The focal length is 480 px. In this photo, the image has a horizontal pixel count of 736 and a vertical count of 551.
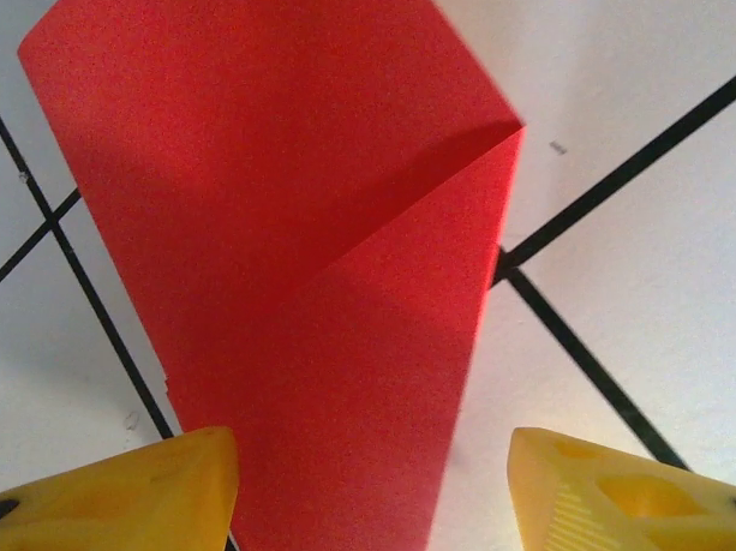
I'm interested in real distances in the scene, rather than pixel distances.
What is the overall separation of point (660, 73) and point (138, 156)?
120 mm

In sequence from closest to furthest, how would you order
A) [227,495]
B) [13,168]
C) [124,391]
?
[227,495]
[124,391]
[13,168]

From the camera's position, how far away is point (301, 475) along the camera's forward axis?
0.326ft

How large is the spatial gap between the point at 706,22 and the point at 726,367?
0.070 metres

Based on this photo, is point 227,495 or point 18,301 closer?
point 227,495

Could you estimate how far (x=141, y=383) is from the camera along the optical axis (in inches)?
5.33

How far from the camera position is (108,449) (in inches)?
5.41

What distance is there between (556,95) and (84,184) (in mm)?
119

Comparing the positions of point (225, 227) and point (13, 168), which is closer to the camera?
point (225, 227)

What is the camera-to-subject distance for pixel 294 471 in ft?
0.328

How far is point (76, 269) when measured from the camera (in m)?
0.147

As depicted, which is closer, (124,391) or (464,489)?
(464,489)

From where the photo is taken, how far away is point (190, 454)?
0.078 m

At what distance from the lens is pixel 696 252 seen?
3.72 inches

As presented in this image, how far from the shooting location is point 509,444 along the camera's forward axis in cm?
10.3

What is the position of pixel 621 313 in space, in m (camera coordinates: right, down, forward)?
(0.052, 0.008, 0.098)

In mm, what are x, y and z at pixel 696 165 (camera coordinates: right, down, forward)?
(67, -22, 96)

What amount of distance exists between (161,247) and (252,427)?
0.160 feet

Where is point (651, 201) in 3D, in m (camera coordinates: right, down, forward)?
(0.059, -0.015, 0.098)

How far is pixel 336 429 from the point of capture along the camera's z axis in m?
0.096

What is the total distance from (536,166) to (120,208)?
101 millimetres

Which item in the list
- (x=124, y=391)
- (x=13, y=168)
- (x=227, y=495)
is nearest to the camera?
(x=227, y=495)

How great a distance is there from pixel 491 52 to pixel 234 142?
6.3 cm
